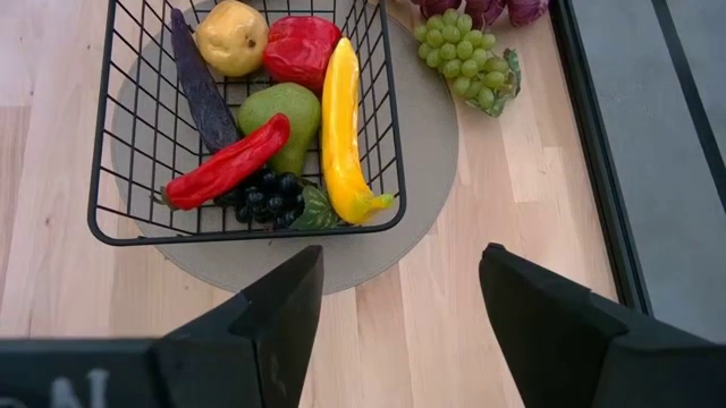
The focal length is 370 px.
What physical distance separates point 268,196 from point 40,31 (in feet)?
1.132

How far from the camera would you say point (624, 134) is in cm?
154.1

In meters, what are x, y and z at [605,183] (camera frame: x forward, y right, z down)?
(0.434, 0.291, -0.024)

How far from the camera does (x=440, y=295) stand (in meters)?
0.387

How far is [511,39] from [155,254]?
1.659ft

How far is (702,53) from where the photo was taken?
1.740 metres

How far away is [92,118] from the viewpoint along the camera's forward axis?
390 mm

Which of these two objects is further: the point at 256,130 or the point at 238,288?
the point at 238,288

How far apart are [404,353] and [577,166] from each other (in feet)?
1.026

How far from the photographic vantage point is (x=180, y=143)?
0.390 meters

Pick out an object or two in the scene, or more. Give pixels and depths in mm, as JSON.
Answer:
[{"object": "green pear", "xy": [263, 107], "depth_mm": 339}, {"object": "banana", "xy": [340, 125], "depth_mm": 339}, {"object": "yellow-orange fruit", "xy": [229, 36], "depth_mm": 360}, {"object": "dark aubergine", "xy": [199, 78], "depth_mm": 352}, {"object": "long red pepper", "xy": [228, 164], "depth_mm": 317}]

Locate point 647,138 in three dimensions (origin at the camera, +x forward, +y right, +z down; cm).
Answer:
(155.5, 122.3, -27.7)

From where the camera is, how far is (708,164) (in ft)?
5.149

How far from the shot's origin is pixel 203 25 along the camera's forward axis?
36.5cm

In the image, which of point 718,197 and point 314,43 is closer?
point 314,43

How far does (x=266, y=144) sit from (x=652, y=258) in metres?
1.649

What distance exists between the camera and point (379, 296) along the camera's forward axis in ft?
1.241

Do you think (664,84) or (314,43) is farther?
(664,84)
